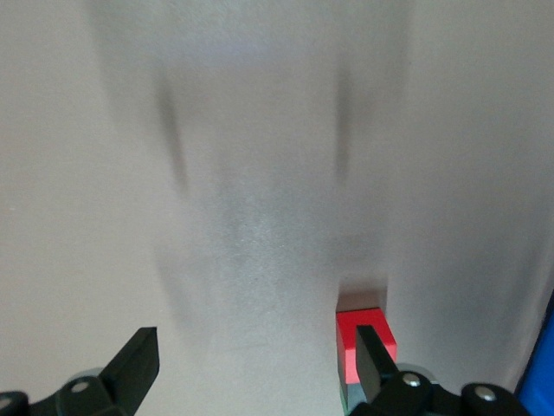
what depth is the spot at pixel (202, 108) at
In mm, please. Depth: 184 mm.
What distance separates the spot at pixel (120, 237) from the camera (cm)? It's roughly 22 cm from the lens.
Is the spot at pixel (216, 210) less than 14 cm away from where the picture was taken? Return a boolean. False
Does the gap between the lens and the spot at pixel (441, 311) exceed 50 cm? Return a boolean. False
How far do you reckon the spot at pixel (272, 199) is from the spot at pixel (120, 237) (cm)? approx 10 cm
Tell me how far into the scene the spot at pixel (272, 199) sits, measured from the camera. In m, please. The depth is 0.21 m.
